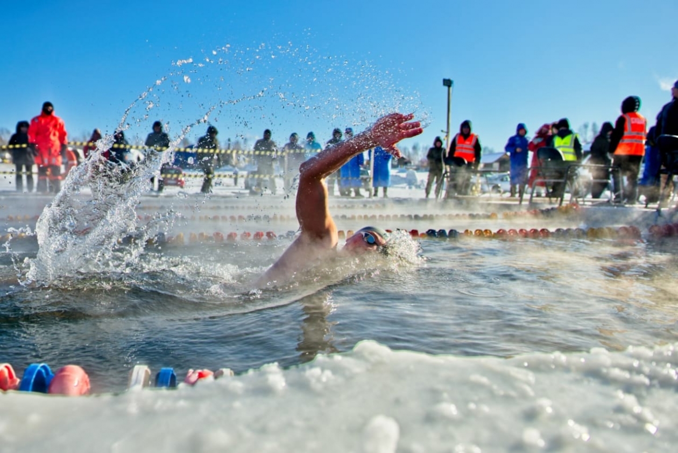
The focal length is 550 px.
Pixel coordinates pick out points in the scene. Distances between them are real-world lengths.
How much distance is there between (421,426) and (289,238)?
5.17m

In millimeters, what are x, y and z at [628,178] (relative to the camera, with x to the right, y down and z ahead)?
(5379, -901, 10203)

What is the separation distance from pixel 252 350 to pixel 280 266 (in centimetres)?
140

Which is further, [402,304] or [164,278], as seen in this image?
[164,278]

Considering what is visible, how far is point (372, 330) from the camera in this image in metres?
2.43

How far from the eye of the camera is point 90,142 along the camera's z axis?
46.7 ft

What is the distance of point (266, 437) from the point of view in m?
1.15

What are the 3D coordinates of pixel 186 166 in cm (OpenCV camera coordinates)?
(-462, -183, 1667)

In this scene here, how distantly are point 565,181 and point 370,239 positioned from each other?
730cm

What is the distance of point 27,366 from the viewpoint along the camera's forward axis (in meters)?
2.10

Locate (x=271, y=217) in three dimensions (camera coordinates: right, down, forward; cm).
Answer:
(-118, -16, 962)

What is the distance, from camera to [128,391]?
136cm

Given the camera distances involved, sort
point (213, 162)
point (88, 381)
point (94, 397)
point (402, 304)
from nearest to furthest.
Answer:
1. point (94, 397)
2. point (88, 381)
3. point (402, 304)
4. point (213, 162)

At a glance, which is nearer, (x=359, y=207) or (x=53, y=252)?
(x=53, y=252)

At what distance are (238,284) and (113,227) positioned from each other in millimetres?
1587

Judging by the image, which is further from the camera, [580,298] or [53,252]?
[53,252]

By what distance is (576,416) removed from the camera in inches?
49.9

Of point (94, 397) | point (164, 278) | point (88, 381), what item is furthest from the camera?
point (164, 278)

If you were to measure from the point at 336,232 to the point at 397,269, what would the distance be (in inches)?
21.6

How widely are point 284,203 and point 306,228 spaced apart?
9152 millimetres

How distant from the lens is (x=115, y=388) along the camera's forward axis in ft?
6.11

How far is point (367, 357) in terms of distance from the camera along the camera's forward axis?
1.54m

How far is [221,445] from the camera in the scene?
1.11 metres
